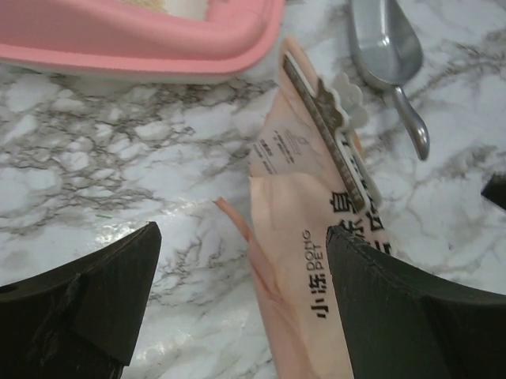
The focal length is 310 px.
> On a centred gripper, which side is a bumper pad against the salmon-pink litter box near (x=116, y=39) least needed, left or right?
right
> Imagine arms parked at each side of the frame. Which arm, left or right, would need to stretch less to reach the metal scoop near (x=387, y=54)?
right
